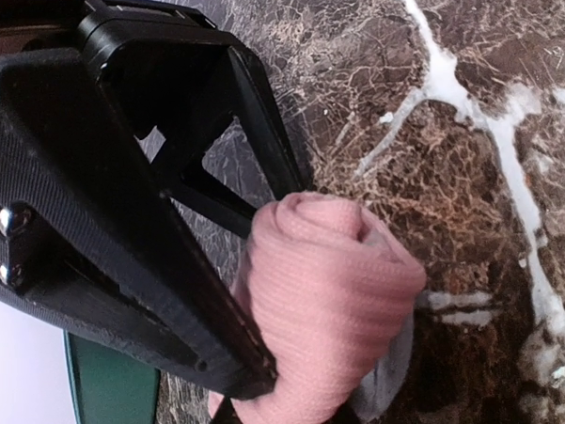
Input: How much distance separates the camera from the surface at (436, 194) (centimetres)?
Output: Roughly 8.7 centimetres
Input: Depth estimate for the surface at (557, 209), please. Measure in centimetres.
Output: Roughly 5.9 centimetres
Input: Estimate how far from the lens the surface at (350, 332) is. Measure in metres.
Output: Roughly 0.060 metres
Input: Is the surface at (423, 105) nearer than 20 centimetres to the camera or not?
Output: Yes
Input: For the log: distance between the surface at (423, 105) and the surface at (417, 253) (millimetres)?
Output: Roughly 46 millimetres
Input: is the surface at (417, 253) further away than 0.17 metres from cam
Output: No
